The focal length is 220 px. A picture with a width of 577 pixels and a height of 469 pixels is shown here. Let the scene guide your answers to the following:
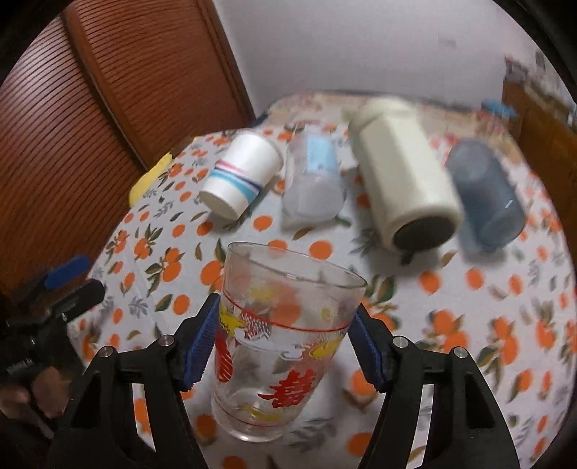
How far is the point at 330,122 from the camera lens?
34.19 inches

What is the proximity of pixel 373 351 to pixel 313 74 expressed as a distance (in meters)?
2.19

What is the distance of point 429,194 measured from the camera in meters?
0.12

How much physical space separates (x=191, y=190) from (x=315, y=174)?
0.670 ft

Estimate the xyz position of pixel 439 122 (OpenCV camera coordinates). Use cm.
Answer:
(74.2, -55.0, 74.4)

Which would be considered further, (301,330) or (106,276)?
(106,276)

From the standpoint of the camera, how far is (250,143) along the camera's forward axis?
0.719 ft

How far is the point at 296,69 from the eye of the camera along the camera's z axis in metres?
1.60

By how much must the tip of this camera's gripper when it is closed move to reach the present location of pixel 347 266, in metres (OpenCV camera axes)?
(0.053, -0.014, 0.048)

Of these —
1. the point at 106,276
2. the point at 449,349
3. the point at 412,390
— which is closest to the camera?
the point at 412,390

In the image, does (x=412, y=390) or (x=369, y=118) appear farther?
(x=369, y=118)

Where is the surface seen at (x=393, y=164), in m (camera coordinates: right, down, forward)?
(0.082, -0.055, 0.142)

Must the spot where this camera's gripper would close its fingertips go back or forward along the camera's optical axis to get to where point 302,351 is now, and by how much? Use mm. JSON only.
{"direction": "back", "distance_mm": 51}

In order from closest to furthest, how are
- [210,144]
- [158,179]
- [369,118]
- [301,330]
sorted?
[301,330], [369,118], [158,179], [210,144]

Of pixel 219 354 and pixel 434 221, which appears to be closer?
pixel 219 354

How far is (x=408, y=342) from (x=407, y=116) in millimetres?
187

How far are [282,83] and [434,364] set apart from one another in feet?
7.58

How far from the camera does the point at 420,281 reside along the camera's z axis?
0.501 ft

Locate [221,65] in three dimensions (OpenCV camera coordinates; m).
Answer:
(-0.322, -0.926, 0.881)

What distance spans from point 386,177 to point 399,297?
3.61 inches

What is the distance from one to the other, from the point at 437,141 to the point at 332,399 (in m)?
0.35

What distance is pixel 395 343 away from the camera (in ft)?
0.24

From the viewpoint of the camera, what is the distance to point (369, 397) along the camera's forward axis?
0.11 meters

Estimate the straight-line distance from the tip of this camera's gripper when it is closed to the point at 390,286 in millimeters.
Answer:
89

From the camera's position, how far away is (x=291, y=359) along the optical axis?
3.06 inches

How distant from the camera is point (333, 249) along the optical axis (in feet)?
0.63

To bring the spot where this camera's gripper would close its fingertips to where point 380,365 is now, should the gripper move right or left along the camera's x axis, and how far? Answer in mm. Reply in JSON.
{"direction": "right", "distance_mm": 35}
